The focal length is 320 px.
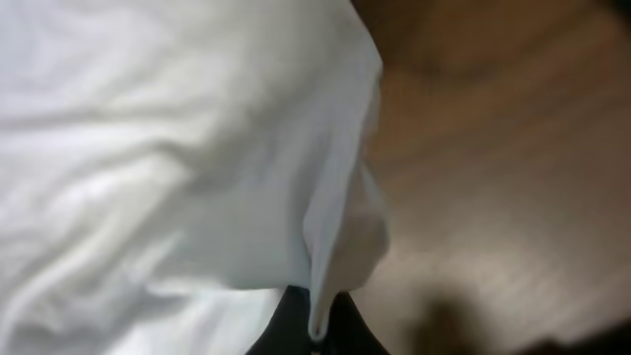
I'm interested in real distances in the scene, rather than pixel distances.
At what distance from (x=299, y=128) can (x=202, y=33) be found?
0.314 feet

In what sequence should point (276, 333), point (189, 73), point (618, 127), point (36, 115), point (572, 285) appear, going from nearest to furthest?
point (276, 333), point (618, 127), point (572, 285), point (189, 73), point (36, 115)

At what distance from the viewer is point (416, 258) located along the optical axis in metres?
0.215

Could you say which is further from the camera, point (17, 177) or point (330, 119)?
point (17, 177)

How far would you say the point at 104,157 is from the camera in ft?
0.881

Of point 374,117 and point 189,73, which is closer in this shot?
point 374,117

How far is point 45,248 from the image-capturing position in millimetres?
308

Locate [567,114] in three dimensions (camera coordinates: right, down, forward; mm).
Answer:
(140, -34, 174)

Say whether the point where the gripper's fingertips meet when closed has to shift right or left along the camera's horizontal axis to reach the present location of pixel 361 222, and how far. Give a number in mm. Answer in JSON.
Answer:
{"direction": "right", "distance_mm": 33}

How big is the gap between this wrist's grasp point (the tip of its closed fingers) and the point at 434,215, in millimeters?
136

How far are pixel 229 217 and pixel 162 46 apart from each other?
5.33 inches

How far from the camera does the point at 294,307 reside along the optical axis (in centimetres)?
7.0

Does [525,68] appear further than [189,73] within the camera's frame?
No

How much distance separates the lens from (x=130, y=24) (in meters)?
0.235

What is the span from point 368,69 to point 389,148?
5.1cm

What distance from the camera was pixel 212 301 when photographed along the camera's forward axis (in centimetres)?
26.8

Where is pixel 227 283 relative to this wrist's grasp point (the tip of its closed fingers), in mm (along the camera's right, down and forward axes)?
(-69, 52, 164)

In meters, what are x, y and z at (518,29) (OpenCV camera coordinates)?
(0.112, -0.080, 0.172)

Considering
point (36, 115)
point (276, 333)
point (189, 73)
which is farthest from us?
point (36, 115)

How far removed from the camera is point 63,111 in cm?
27.2

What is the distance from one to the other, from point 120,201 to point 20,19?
17.0 centimetres

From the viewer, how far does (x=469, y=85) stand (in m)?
0.184

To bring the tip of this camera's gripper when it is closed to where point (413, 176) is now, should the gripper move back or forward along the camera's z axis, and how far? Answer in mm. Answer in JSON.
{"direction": "forward", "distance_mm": 109}

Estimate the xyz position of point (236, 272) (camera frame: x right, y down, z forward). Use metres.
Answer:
(-0.060, 0.076, 0.253)

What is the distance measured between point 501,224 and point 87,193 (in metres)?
0.329

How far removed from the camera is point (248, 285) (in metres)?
0.253

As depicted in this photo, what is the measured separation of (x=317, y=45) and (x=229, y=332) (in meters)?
0.237
